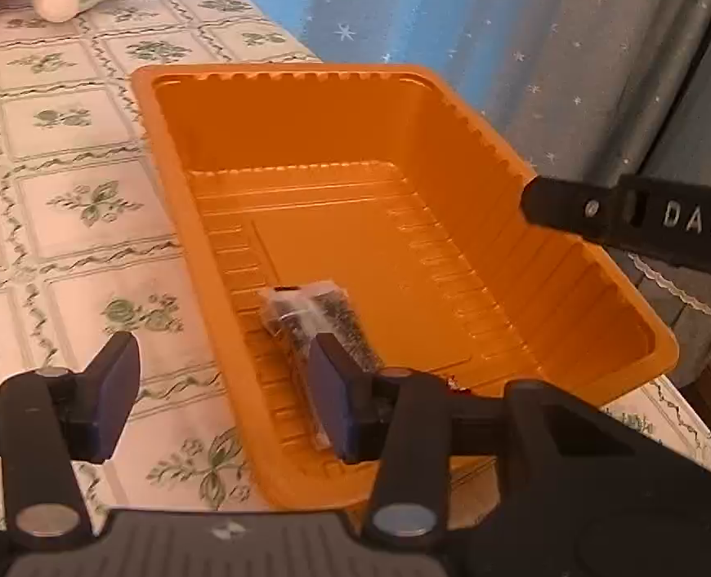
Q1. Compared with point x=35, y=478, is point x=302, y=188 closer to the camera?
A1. no

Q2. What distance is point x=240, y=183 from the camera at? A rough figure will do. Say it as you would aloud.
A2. three hundred seventy-two millimetres

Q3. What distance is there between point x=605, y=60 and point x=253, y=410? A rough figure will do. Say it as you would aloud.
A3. one thousand sixty-seven millimetres

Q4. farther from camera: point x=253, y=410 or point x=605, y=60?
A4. point x=605, y=60

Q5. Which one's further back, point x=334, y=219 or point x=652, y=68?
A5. point x=652, y=68

